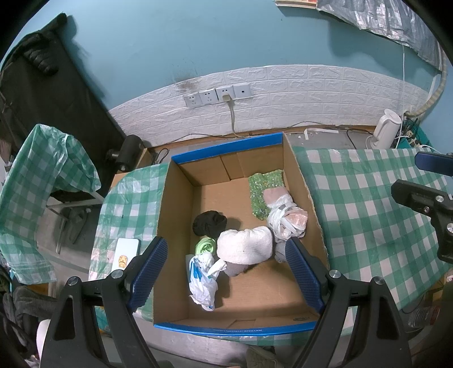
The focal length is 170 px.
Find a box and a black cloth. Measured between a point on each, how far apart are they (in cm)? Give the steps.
Box: pixel (262, 302), depth ≈ 25.1 cm
Black cloth: pixel (209, 222), depth ≈ 30.2 cm
Difference across the image ≈ 16.3 cm
Depth difference = 30.2 − 25.1 = 5.1 cm
Distance = √(difference across the image² + depth difference²) = √(16.3² + 5.1²) = 17.1 cm
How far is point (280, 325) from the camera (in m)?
0.162
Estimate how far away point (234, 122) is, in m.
0.918
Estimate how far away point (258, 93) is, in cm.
74.7
